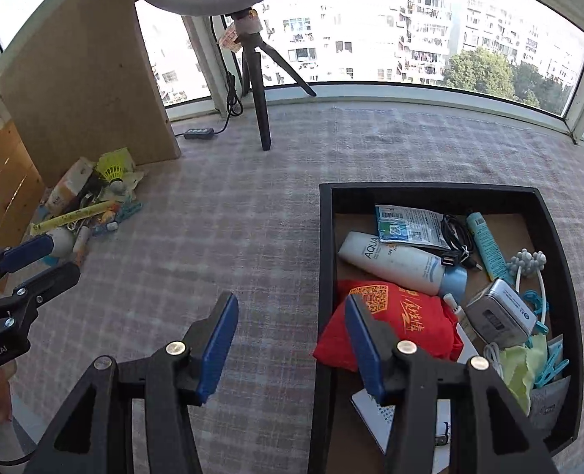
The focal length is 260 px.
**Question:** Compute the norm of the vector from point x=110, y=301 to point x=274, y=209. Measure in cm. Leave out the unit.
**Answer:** 27.5

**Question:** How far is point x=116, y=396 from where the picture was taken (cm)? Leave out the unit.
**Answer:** 5.3

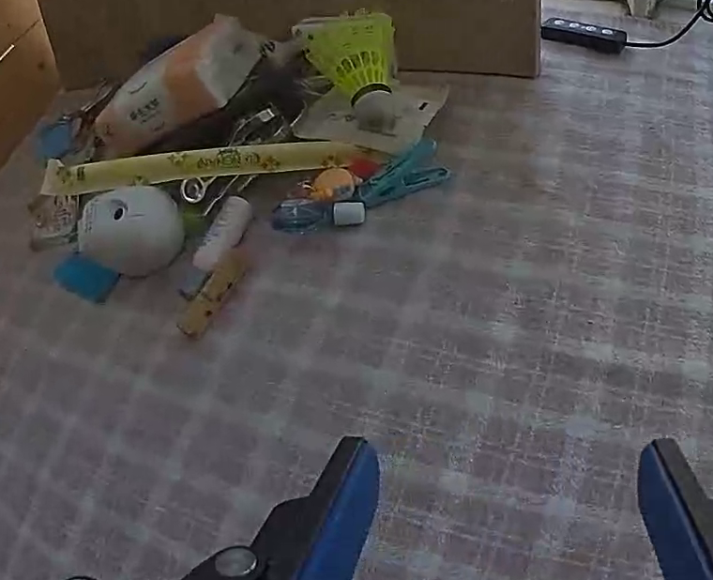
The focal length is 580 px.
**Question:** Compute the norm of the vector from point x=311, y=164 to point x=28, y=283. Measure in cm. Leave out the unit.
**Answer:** 25.7

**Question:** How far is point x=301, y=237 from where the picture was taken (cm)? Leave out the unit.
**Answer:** 35.1

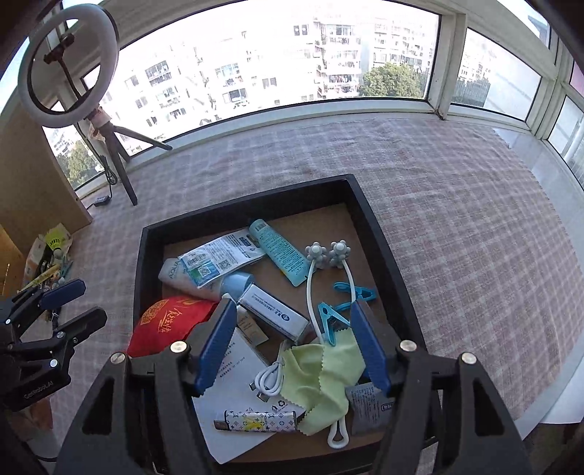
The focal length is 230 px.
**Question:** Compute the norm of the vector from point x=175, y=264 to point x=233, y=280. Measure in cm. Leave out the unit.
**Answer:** 9.6

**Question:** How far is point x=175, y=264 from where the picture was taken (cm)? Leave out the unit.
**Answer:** 27.4

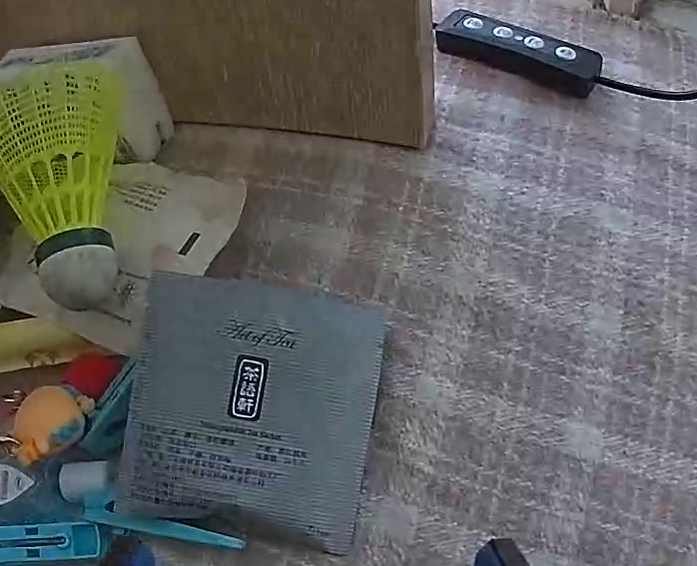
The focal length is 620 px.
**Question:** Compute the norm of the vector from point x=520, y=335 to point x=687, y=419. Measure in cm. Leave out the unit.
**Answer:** 6.0

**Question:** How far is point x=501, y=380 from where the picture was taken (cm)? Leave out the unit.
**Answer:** 18.2

